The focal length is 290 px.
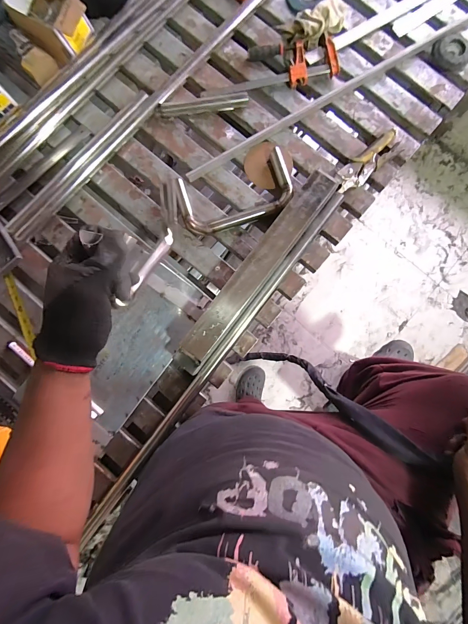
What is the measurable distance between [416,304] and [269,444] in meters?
1.39

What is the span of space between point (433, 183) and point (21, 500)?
6.337 ft

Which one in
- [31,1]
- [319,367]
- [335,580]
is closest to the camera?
[335,580]

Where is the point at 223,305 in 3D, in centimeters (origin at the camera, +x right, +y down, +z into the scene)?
(-1.9, -1.1, 50.9)

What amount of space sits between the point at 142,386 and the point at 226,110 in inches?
23.45

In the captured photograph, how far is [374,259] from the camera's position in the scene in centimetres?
147.7

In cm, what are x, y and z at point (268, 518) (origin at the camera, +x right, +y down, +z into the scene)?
(3.4, 20.1, 28.7)

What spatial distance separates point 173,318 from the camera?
586mm

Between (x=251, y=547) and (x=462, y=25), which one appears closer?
(x=251, y=547)

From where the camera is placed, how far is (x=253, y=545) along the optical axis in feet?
0.90

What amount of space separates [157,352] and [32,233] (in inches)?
13.41

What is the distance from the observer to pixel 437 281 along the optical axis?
4.771ft

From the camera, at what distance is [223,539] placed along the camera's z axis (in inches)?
11.12

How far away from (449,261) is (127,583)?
69.48 inches

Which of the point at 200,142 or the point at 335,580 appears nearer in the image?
the point at 335,580

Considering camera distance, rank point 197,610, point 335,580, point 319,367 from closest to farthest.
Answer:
point 197,610 → point 335,580 → point 319,367

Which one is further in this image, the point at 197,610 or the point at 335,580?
the point at 335,580

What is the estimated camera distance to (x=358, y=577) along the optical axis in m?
0.27

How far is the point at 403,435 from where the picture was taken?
477mm

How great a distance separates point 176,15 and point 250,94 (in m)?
0.22

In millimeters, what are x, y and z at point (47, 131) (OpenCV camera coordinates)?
(-382, -370, 603)

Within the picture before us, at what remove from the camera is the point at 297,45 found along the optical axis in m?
0.59

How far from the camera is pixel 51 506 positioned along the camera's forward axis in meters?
0.32
